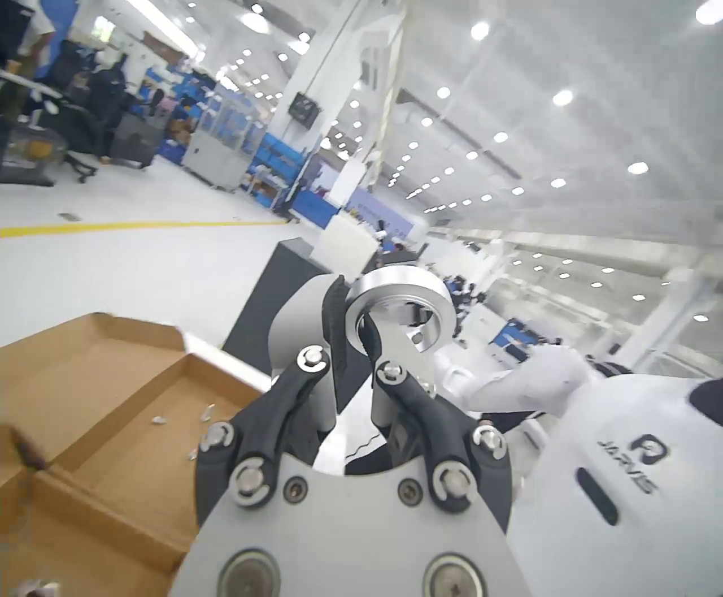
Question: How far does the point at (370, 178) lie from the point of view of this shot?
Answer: Close to 24.7 ft.

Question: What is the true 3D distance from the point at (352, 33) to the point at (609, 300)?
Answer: Around 26.6 ft, point to point.

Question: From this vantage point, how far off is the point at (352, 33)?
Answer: 16.8 ft, roughly.

